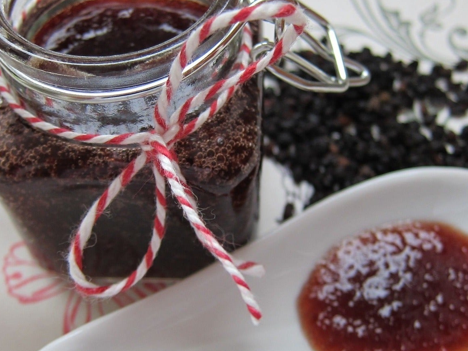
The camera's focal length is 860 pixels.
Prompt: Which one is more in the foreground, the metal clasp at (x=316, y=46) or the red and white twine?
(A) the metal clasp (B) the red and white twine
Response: B

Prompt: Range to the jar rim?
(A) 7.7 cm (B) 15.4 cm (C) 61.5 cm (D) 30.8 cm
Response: B

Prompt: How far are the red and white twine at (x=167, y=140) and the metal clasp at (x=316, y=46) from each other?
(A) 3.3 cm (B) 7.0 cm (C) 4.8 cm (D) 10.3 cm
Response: C

